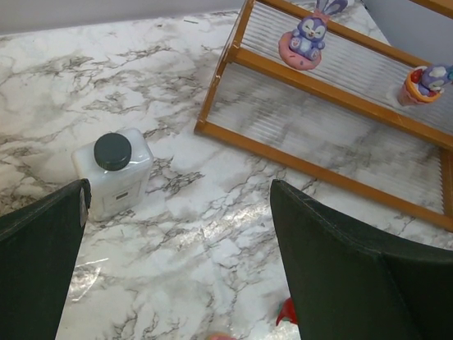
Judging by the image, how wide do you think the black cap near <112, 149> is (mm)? approx. 34 millimeters
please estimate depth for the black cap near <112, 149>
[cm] approx. 30.6 centimeters
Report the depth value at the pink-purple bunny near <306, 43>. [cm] approx. 41.9 centimeters
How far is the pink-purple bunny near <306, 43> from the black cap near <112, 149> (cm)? approx. 28.6 centimeters
